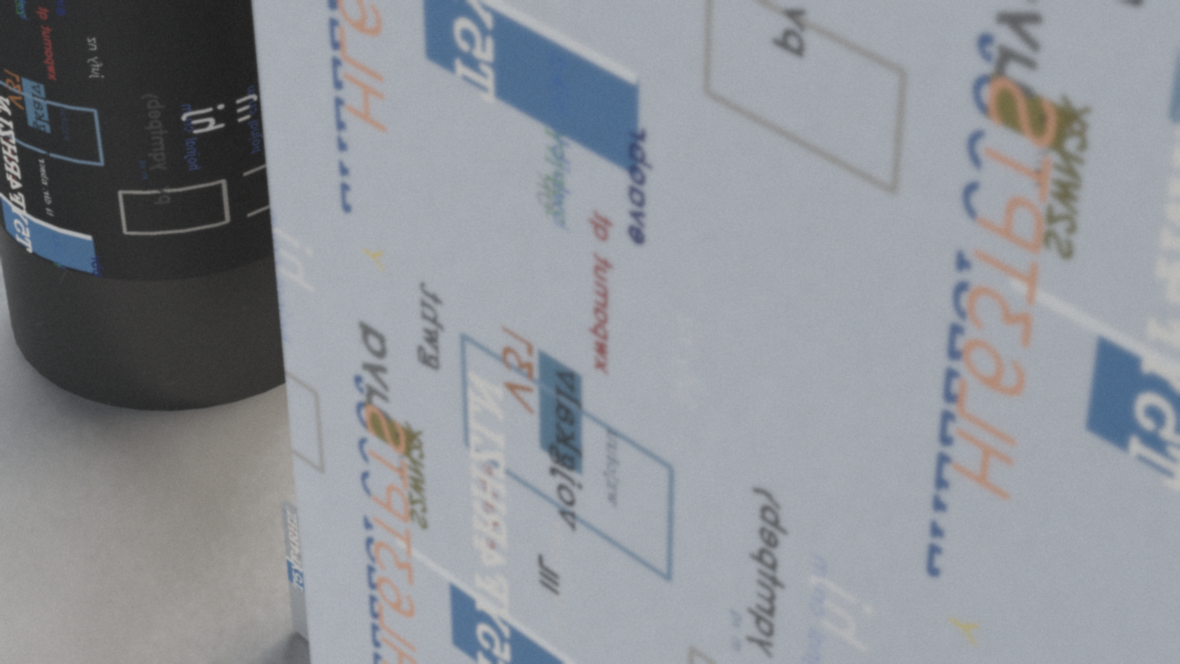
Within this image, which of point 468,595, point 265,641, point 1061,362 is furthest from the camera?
point 265,641

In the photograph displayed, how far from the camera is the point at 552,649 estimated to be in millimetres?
420

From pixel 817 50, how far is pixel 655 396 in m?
0.069

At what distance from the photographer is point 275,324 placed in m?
0.691

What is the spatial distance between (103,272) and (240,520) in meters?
0.067

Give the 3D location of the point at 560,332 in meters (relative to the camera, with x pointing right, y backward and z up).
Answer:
(-0.004, -0.381, 0.000)

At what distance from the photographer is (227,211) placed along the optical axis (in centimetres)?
66.3

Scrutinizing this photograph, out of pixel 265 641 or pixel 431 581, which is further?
pixel 265 641

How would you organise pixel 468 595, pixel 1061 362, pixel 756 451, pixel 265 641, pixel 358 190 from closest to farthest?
pixel 1061 362
pixel 756 451
pixel 358 190
pixel 468 595
pixel 265 641

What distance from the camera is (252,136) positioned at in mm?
655

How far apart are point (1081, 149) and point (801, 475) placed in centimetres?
7.5

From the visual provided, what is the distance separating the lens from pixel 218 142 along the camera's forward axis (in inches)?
25.63

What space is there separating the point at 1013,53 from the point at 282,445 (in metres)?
0.409

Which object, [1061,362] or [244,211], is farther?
[244,211]

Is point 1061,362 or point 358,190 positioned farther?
point 358,190

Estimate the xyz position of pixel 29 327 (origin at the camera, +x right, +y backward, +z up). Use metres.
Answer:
(-0.138, -0.699, 0.001)

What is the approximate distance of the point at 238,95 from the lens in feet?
2.120

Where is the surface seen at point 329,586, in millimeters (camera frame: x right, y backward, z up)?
(-42, -463, -42)

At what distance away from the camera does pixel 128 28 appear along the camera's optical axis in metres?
0.627

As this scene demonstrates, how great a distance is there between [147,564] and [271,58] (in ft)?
0.892

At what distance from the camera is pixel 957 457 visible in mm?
333

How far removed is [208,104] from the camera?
2.112 feet

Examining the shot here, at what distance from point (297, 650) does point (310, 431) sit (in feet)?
0.641
